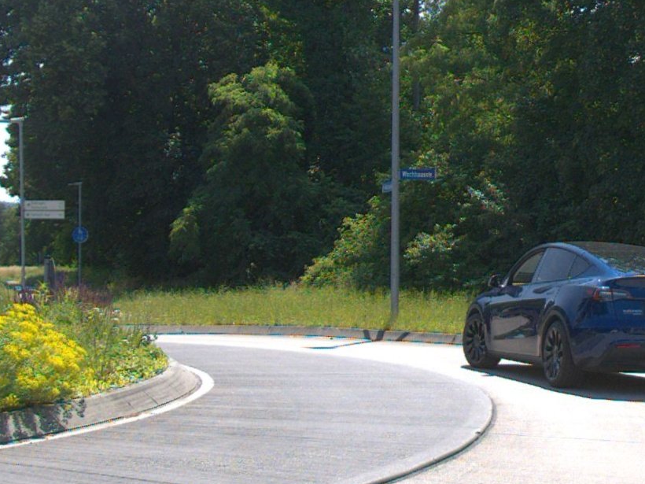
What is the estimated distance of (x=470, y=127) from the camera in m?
41.8

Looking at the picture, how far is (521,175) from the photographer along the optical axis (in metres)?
37.3

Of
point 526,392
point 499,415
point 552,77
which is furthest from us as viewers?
point 552,77

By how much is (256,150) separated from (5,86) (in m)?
12.4

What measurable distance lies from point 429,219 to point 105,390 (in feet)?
88.8

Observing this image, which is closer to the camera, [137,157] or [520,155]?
[520,155]

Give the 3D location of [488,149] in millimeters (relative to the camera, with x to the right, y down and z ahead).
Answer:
(5132, -2734, 39269)

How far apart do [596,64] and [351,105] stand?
24.1 metres

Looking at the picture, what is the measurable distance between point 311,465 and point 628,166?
87.0 ft

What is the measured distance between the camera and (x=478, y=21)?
41.8 m

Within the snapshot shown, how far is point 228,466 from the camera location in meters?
8.38

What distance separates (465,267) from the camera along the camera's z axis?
1412 inches

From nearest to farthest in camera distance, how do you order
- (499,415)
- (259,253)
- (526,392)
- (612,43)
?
(499,415), (526,392), (612,43), (259,253)

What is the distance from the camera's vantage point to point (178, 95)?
195ft

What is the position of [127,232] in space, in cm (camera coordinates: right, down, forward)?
(-861, -41, 5822)

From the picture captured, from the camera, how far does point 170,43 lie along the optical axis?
58.1 meters

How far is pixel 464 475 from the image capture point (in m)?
8.44

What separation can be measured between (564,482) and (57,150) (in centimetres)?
4964

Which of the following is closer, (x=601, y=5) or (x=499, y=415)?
(x=499, y=415)

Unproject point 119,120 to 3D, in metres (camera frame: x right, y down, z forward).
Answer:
(-9.49, -5.47, 61.57)

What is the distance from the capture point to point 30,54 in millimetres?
52487

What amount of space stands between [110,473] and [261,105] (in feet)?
135

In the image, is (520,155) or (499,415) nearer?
(499,415)
